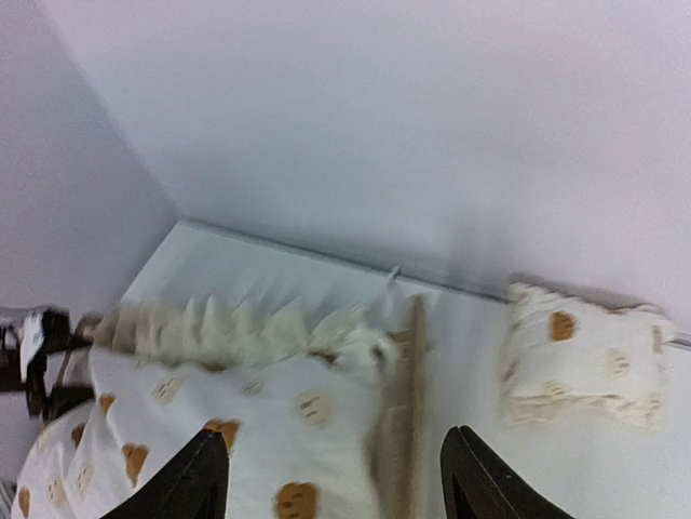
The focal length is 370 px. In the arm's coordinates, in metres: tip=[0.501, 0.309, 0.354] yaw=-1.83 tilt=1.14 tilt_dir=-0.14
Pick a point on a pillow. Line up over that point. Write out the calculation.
Pillow: pixel (588, 363)
Going straight down, the gripper lands at: (414, 490)
Error right in the picture ≈ 0.216 m
Error up in the picture ≈ 0.099 m
Picture right, in the arm's axes = (cos(yaw), sin(yaw)) = (cos(-1.83), sin(-1.83)) = (-0.256, -0.967)
Picture up, in the arm's axes = (-sin(yaw), cos(yaw)) = (0.967, -0.256)
Move = error right · picture right + error up · picture up = 0.216 · (-0.256, -0.967) + 0.099 · (0.967, -0.256) = (0.040, -0.234) m
Target = tip + move = (0.501, 0.309) + (0.040, -0.234) = (0.541, 0.075) m
Distance to move = √(0.040² + (-0.234)²) = 0.237 m
Lined up before moving (within 0.02 m)? 0.237 ≥ 0.02, so no
